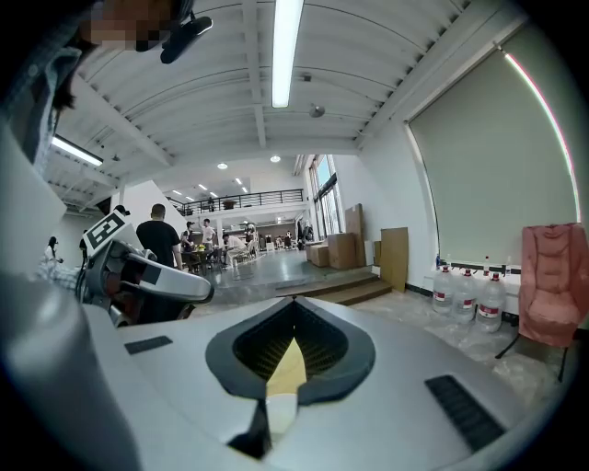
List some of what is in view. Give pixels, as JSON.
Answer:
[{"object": "pink chair", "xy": [550, 275]}]

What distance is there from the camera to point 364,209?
95.35 inches

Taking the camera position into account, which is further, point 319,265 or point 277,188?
point 277,188

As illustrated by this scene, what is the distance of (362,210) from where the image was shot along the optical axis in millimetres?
2324

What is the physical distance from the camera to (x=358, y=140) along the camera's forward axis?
2082 millimetres

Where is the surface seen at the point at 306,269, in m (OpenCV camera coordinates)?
(0.225, 0.751, 2.657)

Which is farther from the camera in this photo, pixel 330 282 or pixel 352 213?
pixel 352 213

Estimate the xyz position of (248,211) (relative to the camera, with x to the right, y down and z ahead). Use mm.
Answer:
(-1528, -678, 4414)

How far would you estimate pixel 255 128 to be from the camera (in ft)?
5.590

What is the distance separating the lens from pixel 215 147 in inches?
74.39

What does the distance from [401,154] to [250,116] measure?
79.94 inches

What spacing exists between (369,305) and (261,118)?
261.6cm

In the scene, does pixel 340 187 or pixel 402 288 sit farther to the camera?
pixel 340 187

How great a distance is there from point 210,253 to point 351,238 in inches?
124.69

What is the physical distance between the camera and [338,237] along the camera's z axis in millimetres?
2382

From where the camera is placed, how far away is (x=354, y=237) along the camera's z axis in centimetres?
244.0

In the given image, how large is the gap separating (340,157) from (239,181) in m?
3.335

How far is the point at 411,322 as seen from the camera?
37.25 inches
